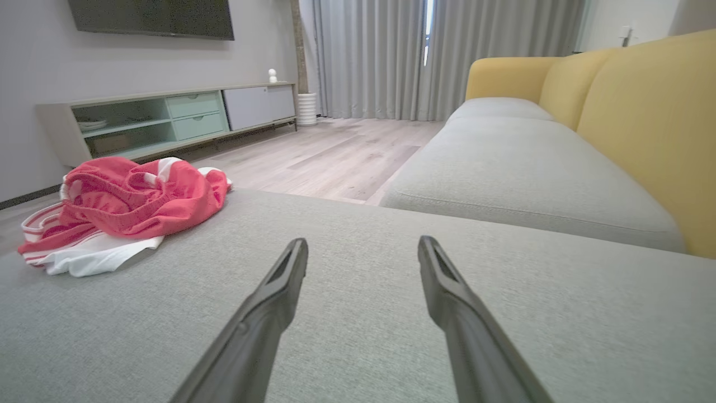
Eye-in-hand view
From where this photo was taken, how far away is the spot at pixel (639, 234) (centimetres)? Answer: about 44.8cm
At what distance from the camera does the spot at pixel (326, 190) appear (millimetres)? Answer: about 1506mm
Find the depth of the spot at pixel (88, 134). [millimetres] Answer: about 1473mm
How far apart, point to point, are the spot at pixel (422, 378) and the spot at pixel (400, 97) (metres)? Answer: about 3.752m
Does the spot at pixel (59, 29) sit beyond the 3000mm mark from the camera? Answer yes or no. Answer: no
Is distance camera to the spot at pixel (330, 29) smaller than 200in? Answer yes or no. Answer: yes
